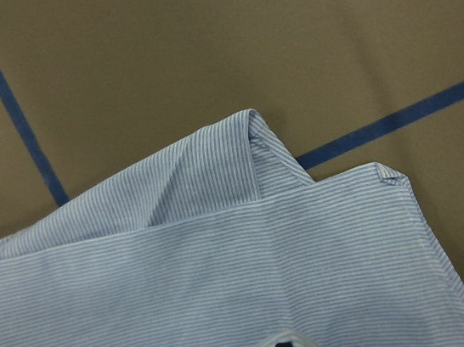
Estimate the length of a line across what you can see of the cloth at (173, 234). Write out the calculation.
Actual size ≈ 25.9 cm
Opposite edges: (18, 234), (432, 234)
Size in the image = 432 − 18 = 414 px
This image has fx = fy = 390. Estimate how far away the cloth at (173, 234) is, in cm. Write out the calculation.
Distance from the camera = focal length × actual size ÷ size in the image = 390 × 25.9 ÷ 414 = 24.4 cm
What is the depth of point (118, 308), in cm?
25.0
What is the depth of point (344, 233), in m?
0.231
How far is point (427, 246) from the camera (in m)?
0.225
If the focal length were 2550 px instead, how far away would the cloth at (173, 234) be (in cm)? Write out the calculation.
Distance from the camera = focal length × actual size ÷ size in the image = 2550 × 25.9 ÷ 414 = 159.5 cm
